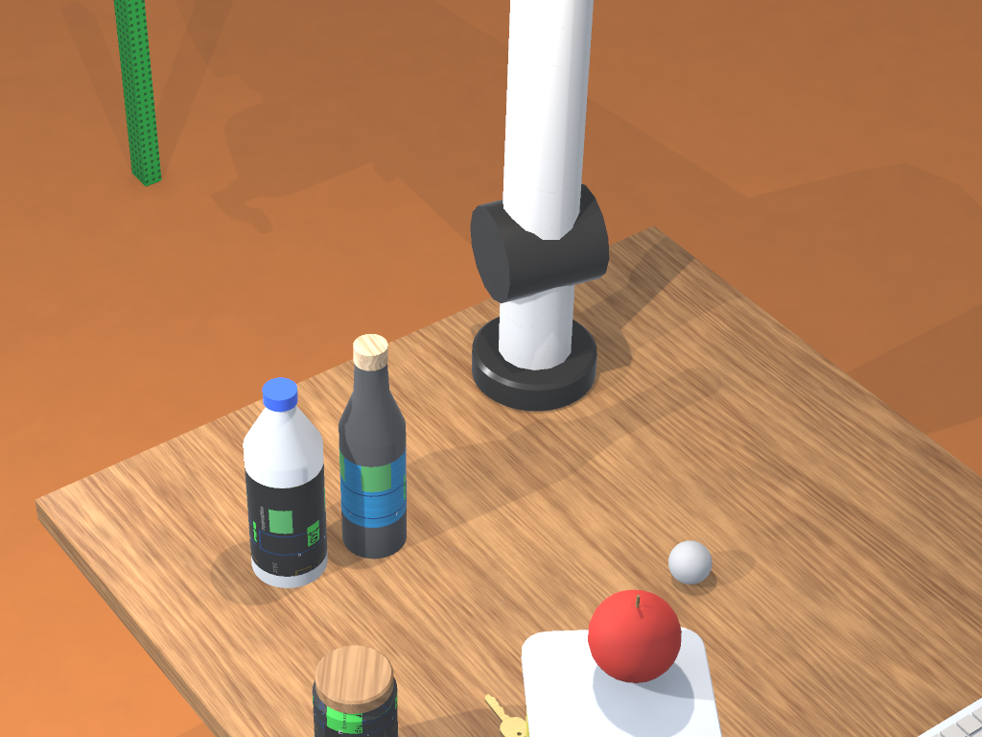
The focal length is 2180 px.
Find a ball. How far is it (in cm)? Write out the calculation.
Location: (689, 562)
Endpoints: (674, 547), (705, 577)
Size in pixels = √((705 − 674)² + (577 − 547)²) = 43 px
Physical size ≈ 3.9 cm
Depth = focal length × physical size / size in pixels = 2180 × 3.9 / 43 = 197.7 cm
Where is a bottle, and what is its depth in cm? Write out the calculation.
Location: (285, 490)
Endpoints: (245, 485), (324, 481)
Size in pixels = √((324 − 245)² + (485 − 481)²) = 79 px
Physical size ≈ 6.9 cm
Depth = focal length × physical size / size in pixels = 2180 × 6.9 / 79 = 190.4 cm
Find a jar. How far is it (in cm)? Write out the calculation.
Location: (355, 694)
Endpoints: (313, 690), (396, 690)
Size in pixels = 396 − 313 = 83 px
Physical size ≈ 6.6 cm
Depth = focal length × physical size / size in pixels = 2180 × 6.6 / 83 = 173.3 cm
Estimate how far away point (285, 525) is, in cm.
192.2
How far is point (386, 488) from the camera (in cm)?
195.1
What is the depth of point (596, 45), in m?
3.90
